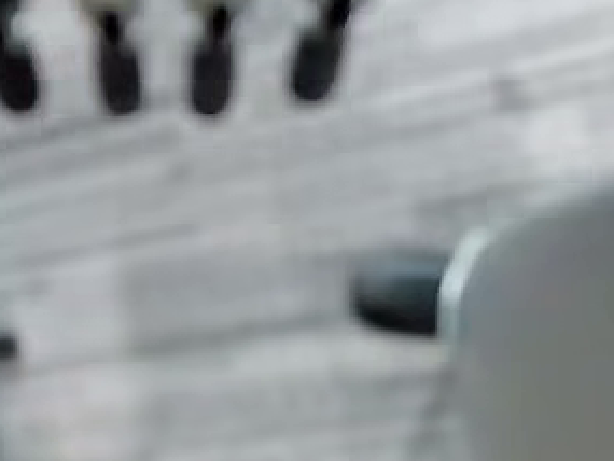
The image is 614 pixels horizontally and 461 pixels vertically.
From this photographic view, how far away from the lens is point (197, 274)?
1.827 ft

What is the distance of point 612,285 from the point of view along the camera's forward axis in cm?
20.6

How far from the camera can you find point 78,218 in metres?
0.564

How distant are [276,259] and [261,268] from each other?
0.046ft

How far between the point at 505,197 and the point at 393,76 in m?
0.128

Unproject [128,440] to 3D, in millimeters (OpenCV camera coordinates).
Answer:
(-145, 171, 540)

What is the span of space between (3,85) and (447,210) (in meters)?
0.448

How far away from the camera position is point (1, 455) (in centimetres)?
53.9

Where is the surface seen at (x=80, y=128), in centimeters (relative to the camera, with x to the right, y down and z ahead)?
(-19.9, -9.1, 57.5)

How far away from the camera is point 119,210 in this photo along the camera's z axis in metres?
0.565

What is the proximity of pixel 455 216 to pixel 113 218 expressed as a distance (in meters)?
0.277

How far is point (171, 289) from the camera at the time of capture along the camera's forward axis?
0.556 metres

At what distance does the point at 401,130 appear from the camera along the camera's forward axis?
567 mm

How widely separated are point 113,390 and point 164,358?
51 millimetres

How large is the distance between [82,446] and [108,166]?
23.6cm

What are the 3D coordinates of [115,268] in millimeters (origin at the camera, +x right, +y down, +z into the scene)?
(-162, 32, 558)

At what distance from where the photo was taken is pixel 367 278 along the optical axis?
0.553 metres

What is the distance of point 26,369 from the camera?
1.798 feet
